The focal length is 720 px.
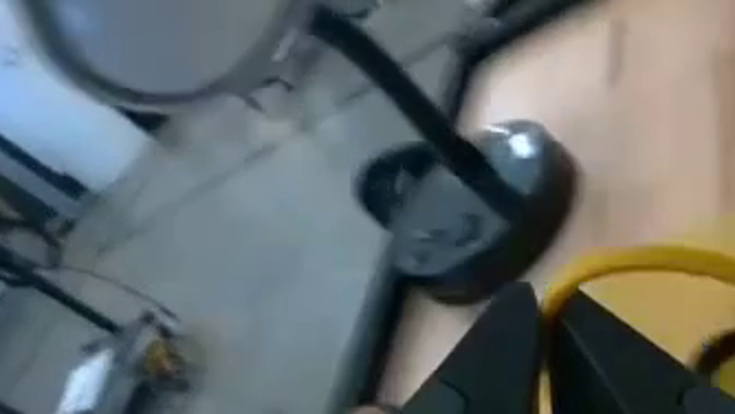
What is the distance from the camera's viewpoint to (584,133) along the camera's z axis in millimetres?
438

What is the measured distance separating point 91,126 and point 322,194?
2718 millimetres

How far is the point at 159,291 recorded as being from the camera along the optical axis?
3674mm

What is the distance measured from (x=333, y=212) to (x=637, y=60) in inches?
97.83

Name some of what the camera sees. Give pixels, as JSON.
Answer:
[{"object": "yellow band", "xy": [694, 267]}]

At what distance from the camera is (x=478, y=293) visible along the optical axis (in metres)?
0.405

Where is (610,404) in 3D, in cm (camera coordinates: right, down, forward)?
(2.4, 2.0, 6.8)

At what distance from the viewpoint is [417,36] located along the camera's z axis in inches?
133.75

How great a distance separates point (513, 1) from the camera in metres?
0.614

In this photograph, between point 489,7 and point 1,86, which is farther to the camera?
point 1,86

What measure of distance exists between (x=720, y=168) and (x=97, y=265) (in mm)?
4819

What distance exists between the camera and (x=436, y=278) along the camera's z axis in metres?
0.410

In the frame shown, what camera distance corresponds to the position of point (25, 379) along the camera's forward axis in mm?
3917

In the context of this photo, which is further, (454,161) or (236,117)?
(236,117)

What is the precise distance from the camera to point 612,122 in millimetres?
422

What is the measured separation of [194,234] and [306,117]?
2.782ft

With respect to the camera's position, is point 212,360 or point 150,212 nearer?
point 212,360

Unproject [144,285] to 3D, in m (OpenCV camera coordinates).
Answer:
(-1.127, 0.401, 3.903)
